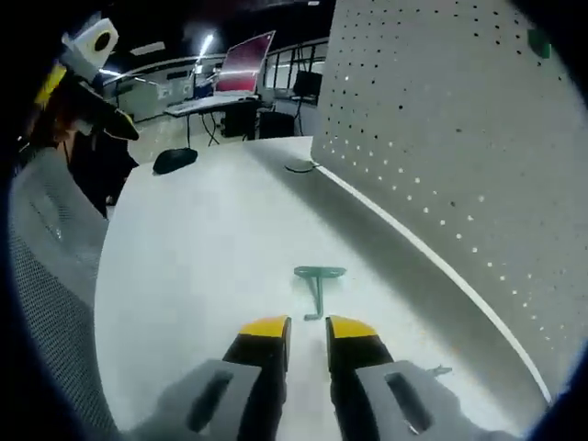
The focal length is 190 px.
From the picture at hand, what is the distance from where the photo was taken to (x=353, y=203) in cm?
27.9

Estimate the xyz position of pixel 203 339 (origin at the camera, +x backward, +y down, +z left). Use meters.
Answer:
(-0.111, 0.084, 0.076)

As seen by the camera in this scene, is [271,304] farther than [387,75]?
No

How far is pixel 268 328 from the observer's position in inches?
3.35

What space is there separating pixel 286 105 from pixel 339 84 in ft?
8.256

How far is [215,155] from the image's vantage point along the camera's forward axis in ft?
1.226

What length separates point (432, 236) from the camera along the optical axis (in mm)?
199

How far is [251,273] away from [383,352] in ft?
0.427

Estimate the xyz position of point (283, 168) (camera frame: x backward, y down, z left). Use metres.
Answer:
(-0.345, -0.105, 0.041)

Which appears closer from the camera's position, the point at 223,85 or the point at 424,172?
the point at 424,172

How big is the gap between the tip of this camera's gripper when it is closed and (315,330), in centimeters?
2.5

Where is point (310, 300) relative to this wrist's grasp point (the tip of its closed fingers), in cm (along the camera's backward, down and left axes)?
(-2.5, 0.7, 0.7)

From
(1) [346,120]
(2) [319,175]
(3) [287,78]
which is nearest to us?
(1) [346,120]

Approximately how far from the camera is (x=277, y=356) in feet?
0.215

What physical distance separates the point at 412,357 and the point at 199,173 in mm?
393

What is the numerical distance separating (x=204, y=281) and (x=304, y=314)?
0.300 ft

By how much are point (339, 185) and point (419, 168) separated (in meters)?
0.149

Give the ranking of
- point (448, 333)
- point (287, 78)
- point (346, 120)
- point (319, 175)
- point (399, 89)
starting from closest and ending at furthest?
point (448, 333), point (399, 89), point (346, 120), point (319, 175), point (287, 78)

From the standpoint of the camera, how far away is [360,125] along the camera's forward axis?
0.243 meters

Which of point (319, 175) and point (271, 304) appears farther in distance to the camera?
point (319, 175)

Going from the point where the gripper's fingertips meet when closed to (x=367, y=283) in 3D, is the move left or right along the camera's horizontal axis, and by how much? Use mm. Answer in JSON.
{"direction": "right", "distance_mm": 47}

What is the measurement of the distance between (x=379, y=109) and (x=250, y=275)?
0.811 ft

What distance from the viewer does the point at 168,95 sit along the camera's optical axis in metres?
3.244

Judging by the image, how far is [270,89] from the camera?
3090mm

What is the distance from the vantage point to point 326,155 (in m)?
0.327

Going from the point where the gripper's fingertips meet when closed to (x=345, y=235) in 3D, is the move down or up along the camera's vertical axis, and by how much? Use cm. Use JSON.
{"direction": "up", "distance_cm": 4.4}

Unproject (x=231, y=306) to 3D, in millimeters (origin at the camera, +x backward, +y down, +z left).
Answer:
(-138, 65, 59)
